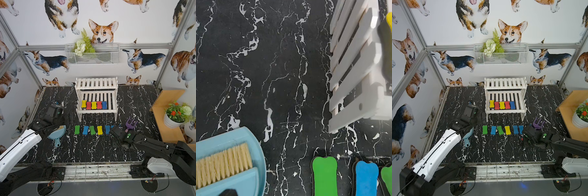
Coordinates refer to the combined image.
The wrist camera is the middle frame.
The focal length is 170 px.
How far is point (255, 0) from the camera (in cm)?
33.8
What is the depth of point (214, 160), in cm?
24.6
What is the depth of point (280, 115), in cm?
28.7
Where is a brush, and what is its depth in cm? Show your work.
Position in the image: (210, 172)
Endpoints: (204, 157), (214, 182)
Apparent size = sqrt((214 - 204)^2 + (182 - 157)^2) = 27 px
Physical size ≈ 3.7 cm
Depth = focal length * physical size / apparent size = 170 * 3.7 / 27 = 23.3 cm
